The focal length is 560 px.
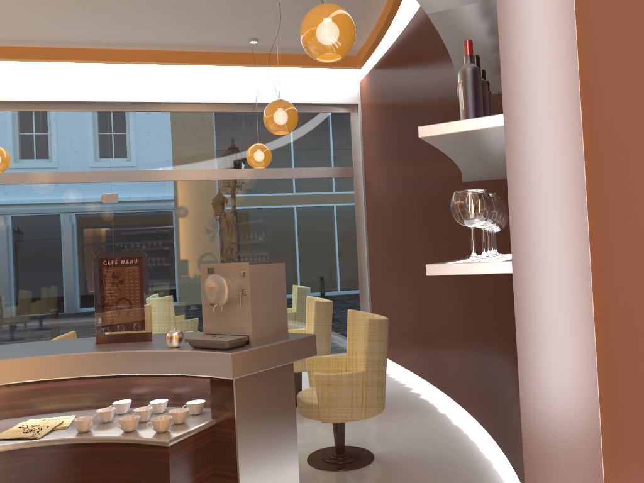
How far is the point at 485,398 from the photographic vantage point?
4.06m

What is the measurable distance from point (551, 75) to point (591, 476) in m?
1.09

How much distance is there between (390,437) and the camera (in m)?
4.36

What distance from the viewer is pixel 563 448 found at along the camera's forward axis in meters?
1.53

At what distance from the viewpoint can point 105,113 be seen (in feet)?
23.1

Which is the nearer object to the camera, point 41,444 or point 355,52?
point 41,444

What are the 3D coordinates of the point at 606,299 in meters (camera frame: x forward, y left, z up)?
(1.83, -0.93, -0.19)

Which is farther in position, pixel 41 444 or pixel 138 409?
pixel 138 409

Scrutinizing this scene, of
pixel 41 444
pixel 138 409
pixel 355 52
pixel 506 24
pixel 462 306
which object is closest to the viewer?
pixel 506 24

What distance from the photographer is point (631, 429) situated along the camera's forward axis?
1836 millimetres

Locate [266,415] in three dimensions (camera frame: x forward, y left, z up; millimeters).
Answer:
(2335, 233, -728)

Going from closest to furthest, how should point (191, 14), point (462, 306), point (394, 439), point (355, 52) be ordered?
point (394, 439) < point (462, 306) < point (191, 14) < point (355, 52)

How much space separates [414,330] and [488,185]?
270 centimetres

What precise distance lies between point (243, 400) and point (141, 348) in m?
0.50

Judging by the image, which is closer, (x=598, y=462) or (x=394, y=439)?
(x=598, y=462)

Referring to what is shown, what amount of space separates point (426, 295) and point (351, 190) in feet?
8.29

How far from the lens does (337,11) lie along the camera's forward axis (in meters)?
2.86

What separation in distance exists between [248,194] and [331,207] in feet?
3.74

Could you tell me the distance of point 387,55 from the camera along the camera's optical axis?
21.4 feet

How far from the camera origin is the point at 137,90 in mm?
7053

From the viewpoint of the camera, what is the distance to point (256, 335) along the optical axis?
7.44 feet

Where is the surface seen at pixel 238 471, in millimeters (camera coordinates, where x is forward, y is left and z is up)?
(2180, 328, -899)

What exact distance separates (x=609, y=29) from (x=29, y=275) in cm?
679
